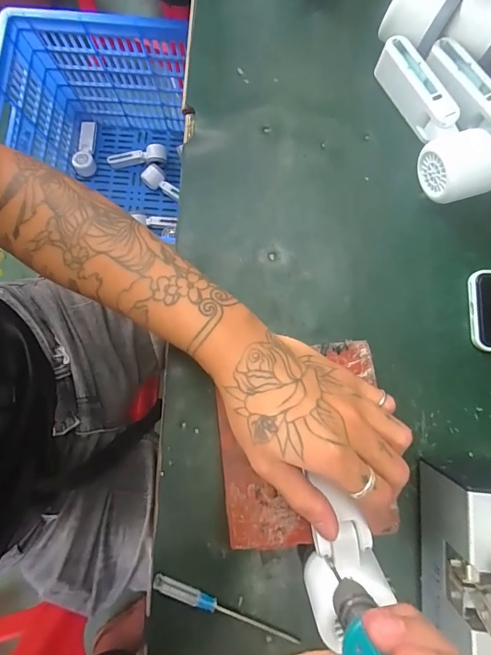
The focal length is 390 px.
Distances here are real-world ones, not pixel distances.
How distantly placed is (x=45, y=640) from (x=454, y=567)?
100.9 cm

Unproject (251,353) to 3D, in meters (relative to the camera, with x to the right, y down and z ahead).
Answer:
(0.004, 0.016, 0.281)

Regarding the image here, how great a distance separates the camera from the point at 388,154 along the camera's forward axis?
37.9 cm

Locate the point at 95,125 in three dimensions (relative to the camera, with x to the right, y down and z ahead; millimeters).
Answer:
(-449, -605, 1084)

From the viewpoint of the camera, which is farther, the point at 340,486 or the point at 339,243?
the point at 339,243

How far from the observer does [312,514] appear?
0.287 metres

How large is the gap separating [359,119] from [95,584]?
1.971 feet

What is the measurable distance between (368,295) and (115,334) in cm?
33.0

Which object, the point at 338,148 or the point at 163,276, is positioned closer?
the point at 163,276

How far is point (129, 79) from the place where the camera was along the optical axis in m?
0.885

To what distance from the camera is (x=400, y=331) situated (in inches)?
14.88

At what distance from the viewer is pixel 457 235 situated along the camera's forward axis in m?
0.377

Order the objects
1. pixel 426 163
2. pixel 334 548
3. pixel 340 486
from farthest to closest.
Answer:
pixel 426 163, pixel 334 548, pixel 340 486

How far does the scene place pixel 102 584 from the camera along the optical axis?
1.696ft

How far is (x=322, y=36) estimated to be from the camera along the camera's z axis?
375mm

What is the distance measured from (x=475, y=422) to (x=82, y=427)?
0.409 m

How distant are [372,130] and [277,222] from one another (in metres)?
0.138

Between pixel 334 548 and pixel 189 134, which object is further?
pixel 189 134

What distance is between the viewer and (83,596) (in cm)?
50.8

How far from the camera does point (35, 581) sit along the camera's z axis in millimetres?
491

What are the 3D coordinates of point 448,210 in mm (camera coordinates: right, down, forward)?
(197, -115, 375)

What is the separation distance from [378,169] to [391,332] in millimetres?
163

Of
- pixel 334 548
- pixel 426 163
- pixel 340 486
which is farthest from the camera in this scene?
pixel 426 163
